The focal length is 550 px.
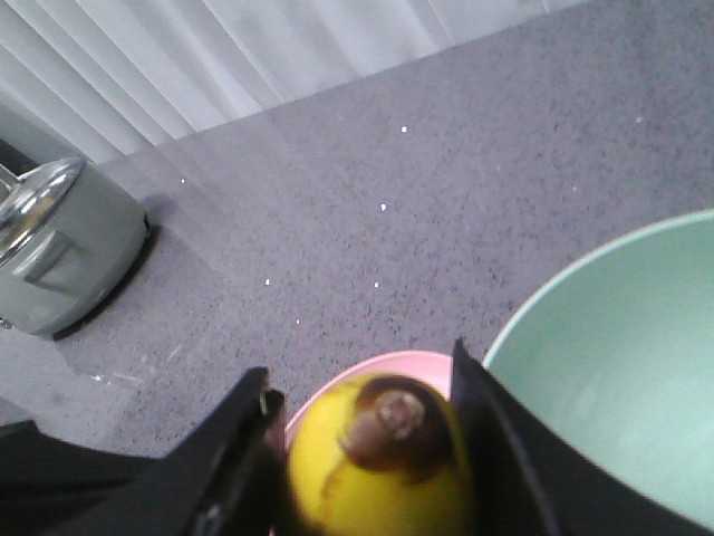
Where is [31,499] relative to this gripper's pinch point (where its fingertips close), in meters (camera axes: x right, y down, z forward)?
(-0.106, 0.046, 0.060)

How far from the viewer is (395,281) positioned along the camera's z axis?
1.534ft

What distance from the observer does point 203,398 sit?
517mm

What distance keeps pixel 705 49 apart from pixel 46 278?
0.766 metres

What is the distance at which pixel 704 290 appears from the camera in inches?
9.77

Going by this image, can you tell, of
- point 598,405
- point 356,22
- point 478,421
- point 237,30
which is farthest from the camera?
point 237,30

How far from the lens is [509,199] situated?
1.486ft

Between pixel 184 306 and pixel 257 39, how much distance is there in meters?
0.397

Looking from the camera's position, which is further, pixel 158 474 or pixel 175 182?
pixel 175 182

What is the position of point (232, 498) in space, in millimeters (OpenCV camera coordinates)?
(-16, 32, 74)

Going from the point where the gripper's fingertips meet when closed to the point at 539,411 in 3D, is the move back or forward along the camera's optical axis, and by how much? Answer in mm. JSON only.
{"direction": "forward", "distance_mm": 142}

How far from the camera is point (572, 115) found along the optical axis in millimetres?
474

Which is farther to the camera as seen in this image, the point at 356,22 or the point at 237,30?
the point at 237,30

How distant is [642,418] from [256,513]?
25.5 centimetres

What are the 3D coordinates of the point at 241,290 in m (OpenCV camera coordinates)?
(-0.123, 0.039, 0.601)

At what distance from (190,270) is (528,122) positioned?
1.452 feet

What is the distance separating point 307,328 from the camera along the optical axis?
1.624 feet

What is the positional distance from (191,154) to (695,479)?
91.3 cm

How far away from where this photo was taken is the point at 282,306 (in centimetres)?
53.8

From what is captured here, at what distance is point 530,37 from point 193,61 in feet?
1.806

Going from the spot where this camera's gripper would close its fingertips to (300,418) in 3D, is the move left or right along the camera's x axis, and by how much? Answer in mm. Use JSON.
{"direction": "left", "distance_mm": 41}

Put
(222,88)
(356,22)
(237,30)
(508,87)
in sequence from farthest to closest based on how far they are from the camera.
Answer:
1. (222,88)
2. (237,30)
3. (356,22)
4. (508,87)

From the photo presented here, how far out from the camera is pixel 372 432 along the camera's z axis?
8.3 cm

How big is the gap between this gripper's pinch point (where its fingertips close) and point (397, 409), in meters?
0.027

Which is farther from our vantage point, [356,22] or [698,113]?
[356,22]

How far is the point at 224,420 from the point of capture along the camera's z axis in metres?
0.085

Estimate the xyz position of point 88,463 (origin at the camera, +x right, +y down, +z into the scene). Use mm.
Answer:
(-91, 72, 191)
